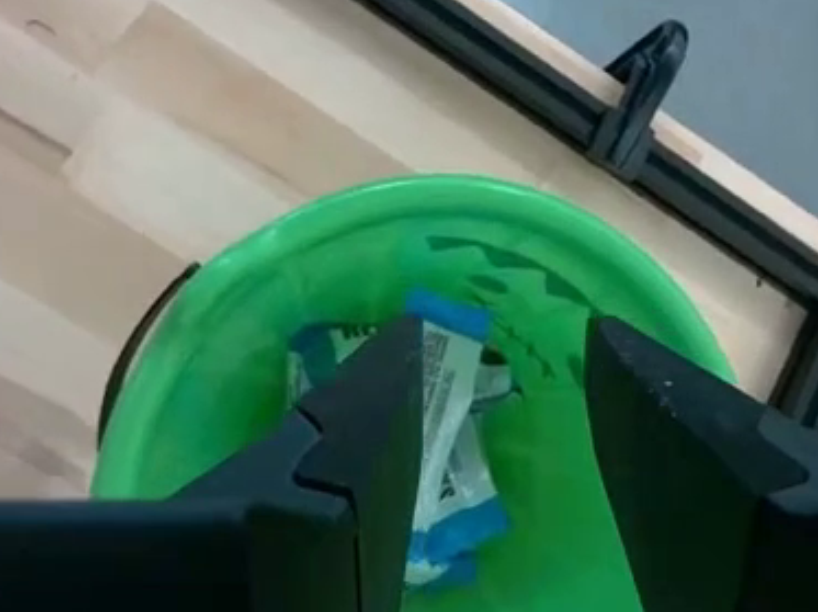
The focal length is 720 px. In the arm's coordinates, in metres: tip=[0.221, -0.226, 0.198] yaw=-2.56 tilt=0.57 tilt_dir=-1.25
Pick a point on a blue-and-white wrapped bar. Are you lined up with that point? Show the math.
Blue-and-white wrapped bar: pixel (448, 420)
Where the gripper would land: (401, 367)
Error right in the picture: about 0.010 m
Error up in the picture: about -0.019 m
Picture right, in the arm's axes = (cos(yaw), sin(yaw)) = (cos(-2.56), sin(-2.56)) = (-0.836, -0.549)
Picture up, in the arm's axes = (-sin(yaw), cos(yaw)) = (0.549, -0.836)
Move = error right * picture right + error up * picture up = 0.010 * (-0.836, -0.549) + (-0.019) * (0.549, -0.836) = (-0.019, 0.010) m
New position = tip + move = (0.221, -0.226) + (-0.019, 0.010) = (0.202, -0.216) m
Length of the move = sqrt((-0.019)^2 + 0.010^2) = 0.021 m
Lined up (within 0.02 m)? 0.021 >= 0.02, so no
